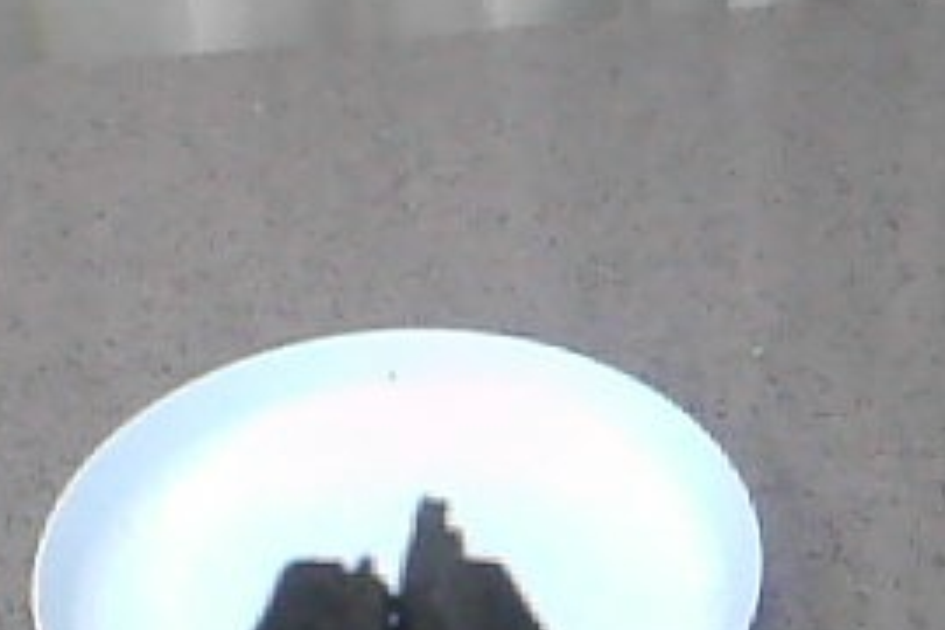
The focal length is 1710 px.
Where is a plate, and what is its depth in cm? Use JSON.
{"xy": [302, 449], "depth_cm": 50.6}
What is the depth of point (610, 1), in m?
0.77
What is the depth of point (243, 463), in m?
0.50
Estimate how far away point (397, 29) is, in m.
0.77
